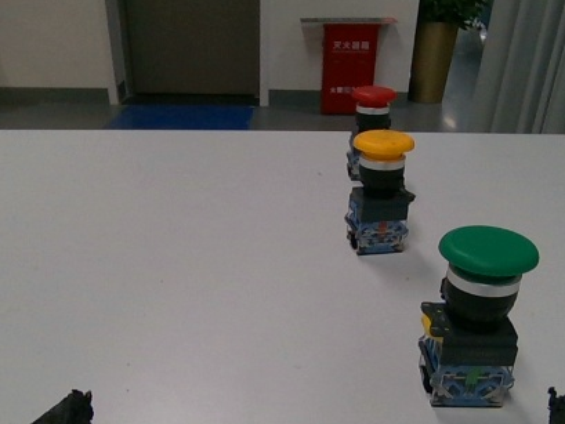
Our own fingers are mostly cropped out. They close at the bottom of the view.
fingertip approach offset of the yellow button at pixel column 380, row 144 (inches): 10.1
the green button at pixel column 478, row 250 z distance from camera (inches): 8.3
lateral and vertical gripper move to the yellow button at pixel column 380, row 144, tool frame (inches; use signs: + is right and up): 2.4, -0.9
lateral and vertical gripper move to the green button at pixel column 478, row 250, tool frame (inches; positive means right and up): 2.9, -1.0
